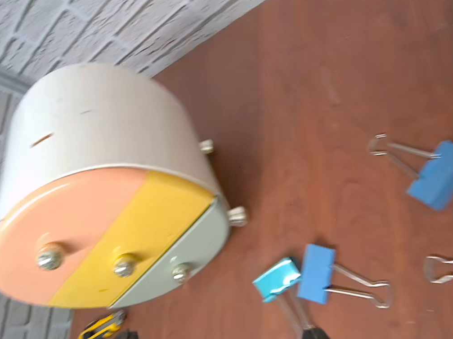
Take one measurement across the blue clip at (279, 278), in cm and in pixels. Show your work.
Real span ≈ 5.1 cm
Edges: (260, 293), (296, 266)
Apparent span = √((296 - 260)² + (293 - 266)²) = 45 px
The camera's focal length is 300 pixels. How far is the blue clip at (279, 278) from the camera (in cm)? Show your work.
Distance = focal length · real span / apparent span = 300 · 5.1 / 45 = 34.0 cm
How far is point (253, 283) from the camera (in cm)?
36.1
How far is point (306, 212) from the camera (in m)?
0.335
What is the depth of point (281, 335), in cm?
32.1
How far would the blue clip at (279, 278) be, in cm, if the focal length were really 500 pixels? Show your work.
Distance = focal length · real span / apparent span = 500 · 5.1 / 45 = 56.7 cm
